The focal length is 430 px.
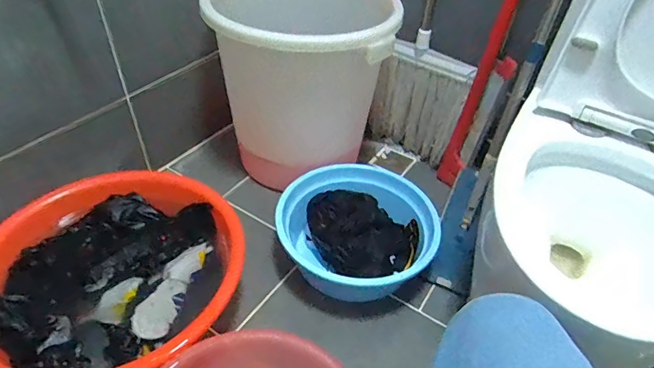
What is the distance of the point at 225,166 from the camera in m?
1.326

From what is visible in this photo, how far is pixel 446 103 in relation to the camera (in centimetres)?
128.9

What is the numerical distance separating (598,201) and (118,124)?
3.710 feet

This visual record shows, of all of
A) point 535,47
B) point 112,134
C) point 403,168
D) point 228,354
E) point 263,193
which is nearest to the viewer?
point 228,354

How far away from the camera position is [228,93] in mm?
1209

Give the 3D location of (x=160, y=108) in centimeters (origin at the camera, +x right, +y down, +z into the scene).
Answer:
(-45.6, -20.6, 118.8)

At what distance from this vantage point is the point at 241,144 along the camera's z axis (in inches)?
50.98

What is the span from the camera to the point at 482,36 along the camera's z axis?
117.5 cm

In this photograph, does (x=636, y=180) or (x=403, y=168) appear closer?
(x=636, y=180)

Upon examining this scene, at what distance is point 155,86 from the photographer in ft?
3.785

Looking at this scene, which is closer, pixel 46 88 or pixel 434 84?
pixel 46 88

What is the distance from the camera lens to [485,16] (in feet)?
3.781

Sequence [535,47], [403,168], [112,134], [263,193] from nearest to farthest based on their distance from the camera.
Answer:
1. [535,47]
2. [112,134]
3. [263,193]
4. [403,168]

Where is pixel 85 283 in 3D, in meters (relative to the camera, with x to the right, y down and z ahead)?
(-0.483, 0.200, 0.869)

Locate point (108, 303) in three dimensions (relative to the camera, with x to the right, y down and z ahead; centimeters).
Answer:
(-42.7, 23.4, 85.0)

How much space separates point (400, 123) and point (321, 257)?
61.1cm

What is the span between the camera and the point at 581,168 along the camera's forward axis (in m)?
0.852

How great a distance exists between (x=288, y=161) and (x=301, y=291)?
437 millimetres

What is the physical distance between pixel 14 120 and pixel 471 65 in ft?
3.672

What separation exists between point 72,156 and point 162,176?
9.28 inches

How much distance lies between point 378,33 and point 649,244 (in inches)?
27.00

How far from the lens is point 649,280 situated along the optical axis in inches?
33.26

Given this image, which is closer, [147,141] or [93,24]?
[93,24]
